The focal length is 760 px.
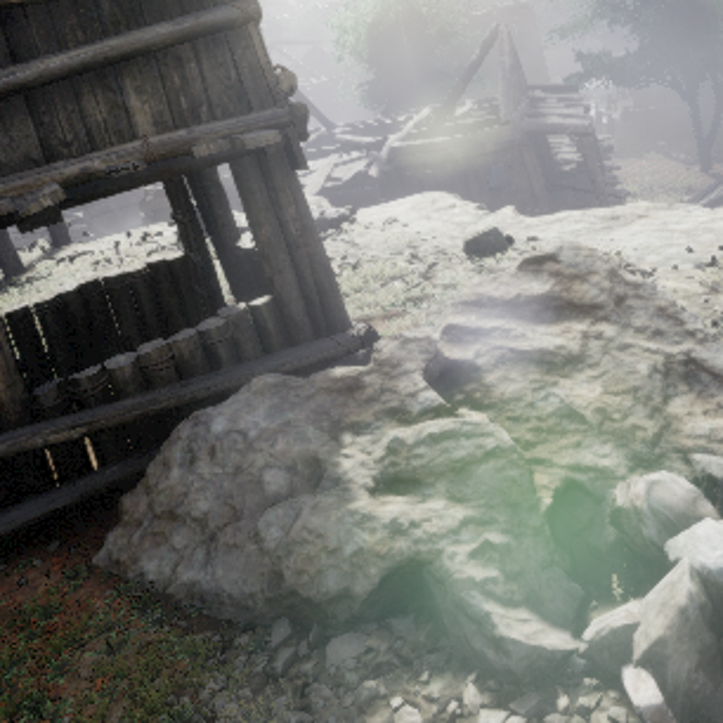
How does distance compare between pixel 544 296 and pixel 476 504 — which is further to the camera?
pixel 544 296

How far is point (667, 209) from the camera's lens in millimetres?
11411

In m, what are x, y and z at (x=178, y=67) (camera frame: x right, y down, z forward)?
(-1.68, -2.74, 6.90)

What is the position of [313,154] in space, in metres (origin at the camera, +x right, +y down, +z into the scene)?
(-1.83, -8.06, 28.79)

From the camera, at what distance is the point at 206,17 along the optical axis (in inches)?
263

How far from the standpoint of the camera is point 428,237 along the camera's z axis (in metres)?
12.8

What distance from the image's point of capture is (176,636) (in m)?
5.62

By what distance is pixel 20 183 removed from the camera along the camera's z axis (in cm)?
643

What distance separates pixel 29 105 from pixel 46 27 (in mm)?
674

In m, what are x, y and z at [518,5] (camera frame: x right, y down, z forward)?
(9.76, -22.24, 43.43)

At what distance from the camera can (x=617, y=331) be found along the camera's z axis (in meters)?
5.76

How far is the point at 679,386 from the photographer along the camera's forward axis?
17.7 feet

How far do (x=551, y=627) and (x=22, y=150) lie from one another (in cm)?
545

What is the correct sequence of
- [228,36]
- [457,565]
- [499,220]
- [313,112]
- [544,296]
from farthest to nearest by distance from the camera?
[313,112] → [499,220] → [228,36] → [544,296] → [457,565]

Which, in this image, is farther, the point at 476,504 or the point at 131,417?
the point at 131,417

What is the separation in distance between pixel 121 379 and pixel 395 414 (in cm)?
281

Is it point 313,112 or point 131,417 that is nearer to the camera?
point 131,417

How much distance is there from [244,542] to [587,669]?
243cm

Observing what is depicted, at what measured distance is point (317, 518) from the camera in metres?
5.33

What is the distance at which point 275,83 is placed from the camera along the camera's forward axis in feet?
23.5

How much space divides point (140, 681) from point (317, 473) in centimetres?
159

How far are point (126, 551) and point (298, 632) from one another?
1786 millimetres

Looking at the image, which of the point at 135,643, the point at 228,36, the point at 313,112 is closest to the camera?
the point at 135,643
